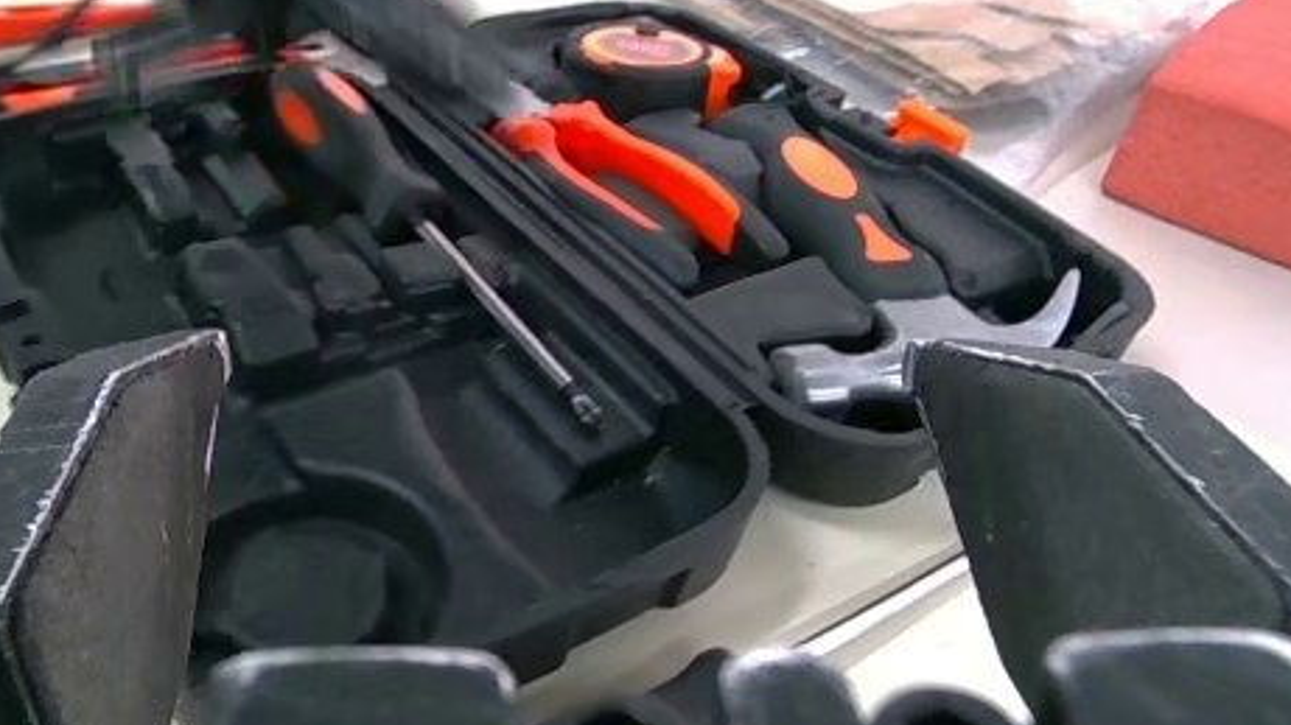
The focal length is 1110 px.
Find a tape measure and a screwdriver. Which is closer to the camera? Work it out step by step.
Tape measure: pixel (642, 68), depth ≈ 38.3 cm
Screwdriver: pixel (326, 116), depth ≈ 33.7 cm
Compare the depths: 33.7 < 38.3
Answer: screwdriver
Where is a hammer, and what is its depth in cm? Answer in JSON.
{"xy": [830, 214], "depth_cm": 32.7}
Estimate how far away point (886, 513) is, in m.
0.276
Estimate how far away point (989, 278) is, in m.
0.318
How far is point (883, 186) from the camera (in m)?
0.352
